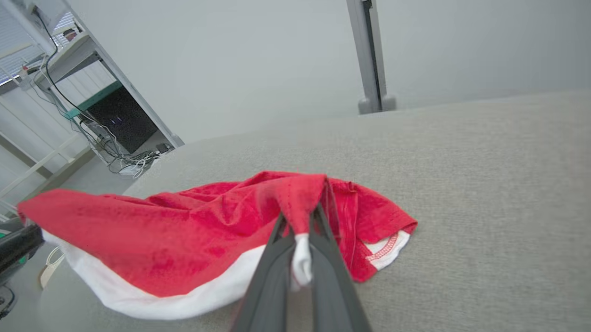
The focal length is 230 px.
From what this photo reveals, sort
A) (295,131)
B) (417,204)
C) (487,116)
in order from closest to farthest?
(417,204)
(487,116)
(295,131)

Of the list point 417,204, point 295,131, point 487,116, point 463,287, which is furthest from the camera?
point 295,131

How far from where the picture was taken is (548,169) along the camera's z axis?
21.4 cm

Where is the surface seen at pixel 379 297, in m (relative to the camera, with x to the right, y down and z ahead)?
(0.066, 0.104, 0.182)

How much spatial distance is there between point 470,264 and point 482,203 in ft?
0.214

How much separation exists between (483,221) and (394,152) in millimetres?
126

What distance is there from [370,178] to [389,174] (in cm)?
2.2

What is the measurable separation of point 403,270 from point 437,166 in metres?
0.129

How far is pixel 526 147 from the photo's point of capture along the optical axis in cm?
24.3

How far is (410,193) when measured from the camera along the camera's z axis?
24.3 cm

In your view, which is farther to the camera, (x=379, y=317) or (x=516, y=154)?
(x=516, y=154)

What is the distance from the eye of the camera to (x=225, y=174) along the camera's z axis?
39.5cm

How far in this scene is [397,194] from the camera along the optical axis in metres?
0.247

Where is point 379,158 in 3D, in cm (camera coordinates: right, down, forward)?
(10.7, -0.9, 29.8)

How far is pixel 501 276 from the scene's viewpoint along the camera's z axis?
16.4 cm

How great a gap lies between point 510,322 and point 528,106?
11.73 inches

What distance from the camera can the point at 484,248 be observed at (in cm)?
18.2

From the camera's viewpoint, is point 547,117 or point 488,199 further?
point 547,117

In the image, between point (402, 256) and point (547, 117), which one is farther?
point (547, 117)

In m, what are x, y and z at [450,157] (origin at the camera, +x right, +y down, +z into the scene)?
(0.177, -0.010, 0.265)

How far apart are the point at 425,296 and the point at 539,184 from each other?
0.154m

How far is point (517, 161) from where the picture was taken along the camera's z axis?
232 mm

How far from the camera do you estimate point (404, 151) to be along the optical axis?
0.294 metres
